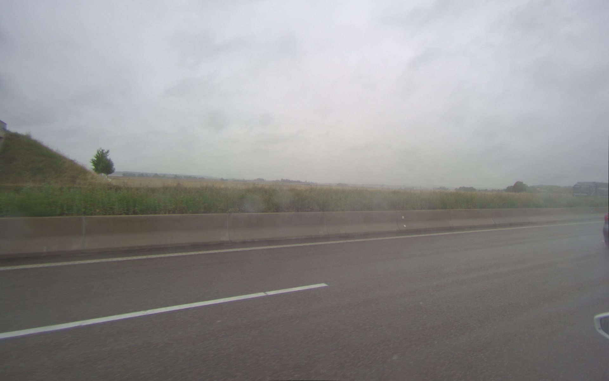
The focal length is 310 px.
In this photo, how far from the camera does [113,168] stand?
4716 centimetres

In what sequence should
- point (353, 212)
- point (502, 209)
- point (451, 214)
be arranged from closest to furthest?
point (353, 212)
point (451, 214)
point (502, 209)

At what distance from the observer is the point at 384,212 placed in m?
12.6

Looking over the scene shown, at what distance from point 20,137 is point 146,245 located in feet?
120

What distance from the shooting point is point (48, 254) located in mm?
7026

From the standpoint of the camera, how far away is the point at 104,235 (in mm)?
7753

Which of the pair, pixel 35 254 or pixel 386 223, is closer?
pixel 35 254

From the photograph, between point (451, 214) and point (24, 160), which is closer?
point (451, 214)

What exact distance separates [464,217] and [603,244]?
6.91 m

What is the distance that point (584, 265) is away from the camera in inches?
338

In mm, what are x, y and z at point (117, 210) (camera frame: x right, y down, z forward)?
(-4990, 454, 8213)

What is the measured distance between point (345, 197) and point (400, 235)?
2716 millimetres

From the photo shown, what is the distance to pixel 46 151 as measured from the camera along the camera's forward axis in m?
33.3

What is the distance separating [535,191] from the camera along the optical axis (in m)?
21.2

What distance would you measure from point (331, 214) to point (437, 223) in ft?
18.7

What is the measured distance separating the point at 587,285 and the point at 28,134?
46.9 metres

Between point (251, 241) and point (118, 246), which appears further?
point (251, 241)

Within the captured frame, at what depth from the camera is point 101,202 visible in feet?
26.8

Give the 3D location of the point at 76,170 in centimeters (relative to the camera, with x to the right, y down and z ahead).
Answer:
(-2500, -235, 3397)

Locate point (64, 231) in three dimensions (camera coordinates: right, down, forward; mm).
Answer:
(-5712, 874, 7351)

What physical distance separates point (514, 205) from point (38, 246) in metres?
21.0

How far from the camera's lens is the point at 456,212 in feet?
49.3

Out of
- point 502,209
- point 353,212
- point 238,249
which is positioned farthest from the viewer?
point 502,209
